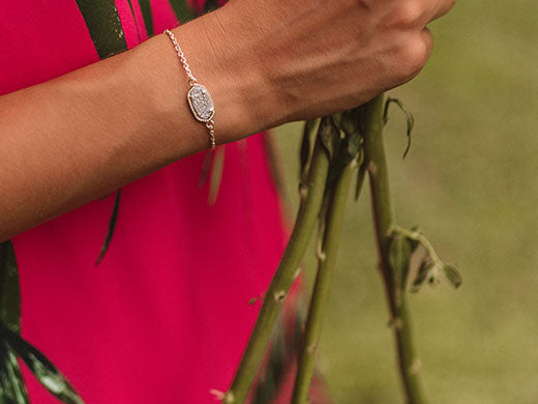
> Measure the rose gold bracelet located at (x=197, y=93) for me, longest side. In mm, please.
56 mm.
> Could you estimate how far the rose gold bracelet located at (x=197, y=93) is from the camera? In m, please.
0.690 m.
